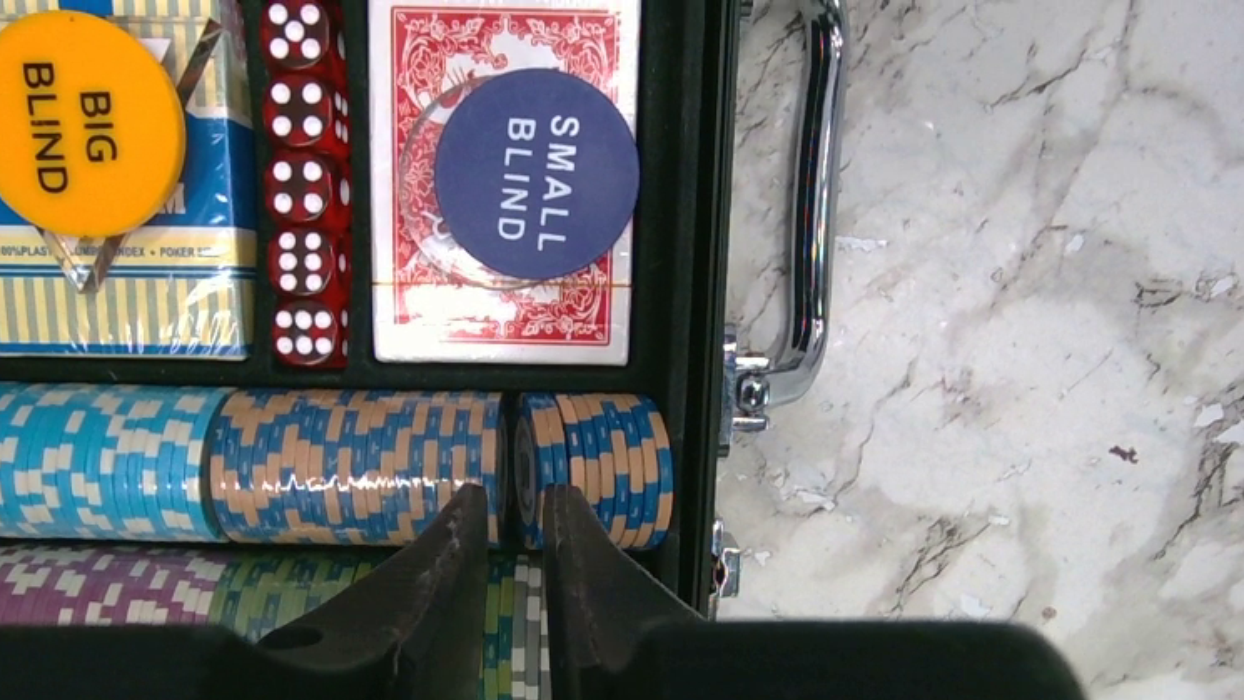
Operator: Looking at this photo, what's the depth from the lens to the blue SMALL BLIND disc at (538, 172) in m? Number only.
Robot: 0.168
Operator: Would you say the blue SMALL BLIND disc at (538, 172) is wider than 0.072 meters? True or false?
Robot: false
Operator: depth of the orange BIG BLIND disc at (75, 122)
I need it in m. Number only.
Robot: 0.162
